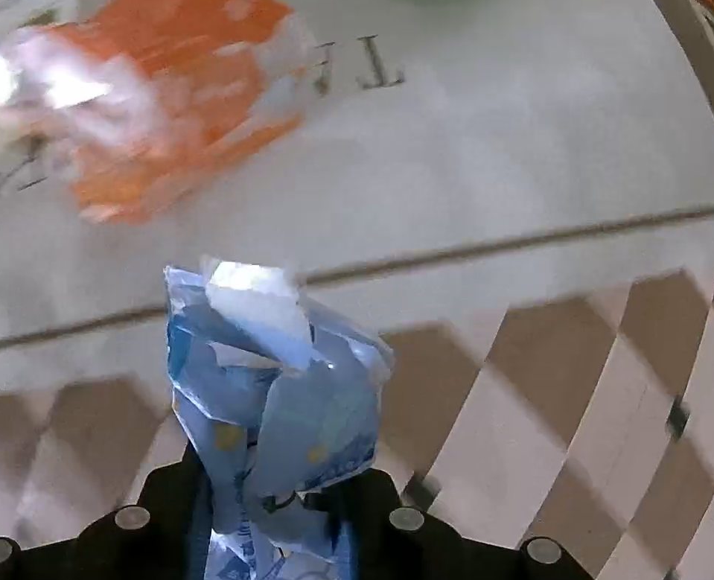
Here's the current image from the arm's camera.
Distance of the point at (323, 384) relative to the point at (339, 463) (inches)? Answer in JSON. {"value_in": 0.7}
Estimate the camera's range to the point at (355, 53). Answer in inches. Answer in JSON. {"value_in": 7.1}
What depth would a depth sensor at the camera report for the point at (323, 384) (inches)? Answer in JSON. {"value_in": 3.5}
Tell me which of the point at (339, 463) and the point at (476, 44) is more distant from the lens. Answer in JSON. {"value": "point at (476, 44)"}
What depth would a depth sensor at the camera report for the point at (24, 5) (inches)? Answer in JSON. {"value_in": 7.6}
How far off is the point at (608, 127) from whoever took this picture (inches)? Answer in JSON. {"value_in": 7.0}
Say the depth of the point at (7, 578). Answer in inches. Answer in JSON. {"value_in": 1.8}
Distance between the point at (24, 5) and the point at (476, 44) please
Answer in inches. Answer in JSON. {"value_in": 10.4}
